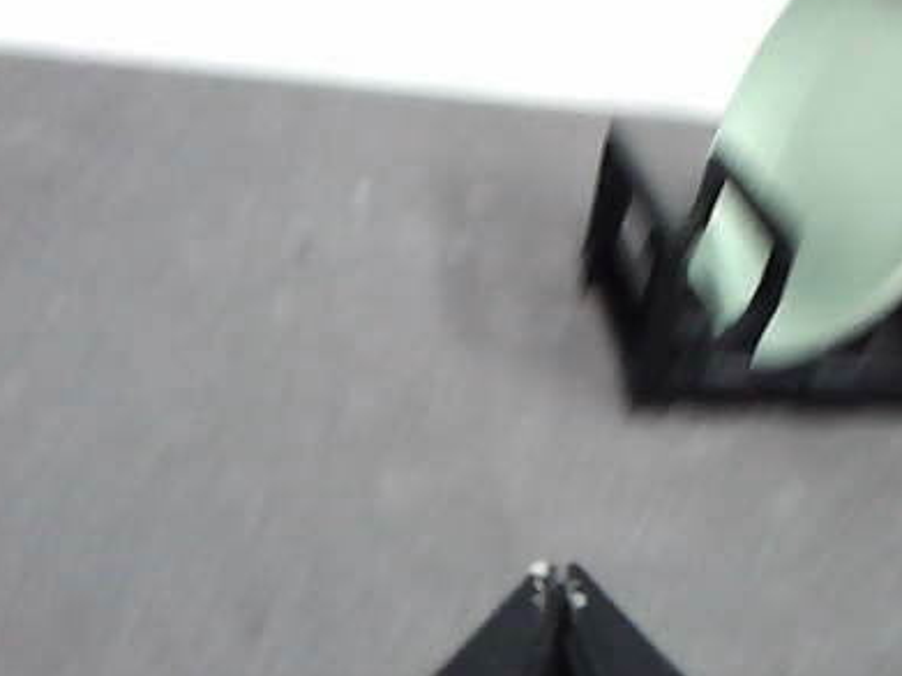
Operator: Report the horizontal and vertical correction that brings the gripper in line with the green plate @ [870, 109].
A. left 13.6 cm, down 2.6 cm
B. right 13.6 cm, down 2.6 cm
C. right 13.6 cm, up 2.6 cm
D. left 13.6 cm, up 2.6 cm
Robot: C
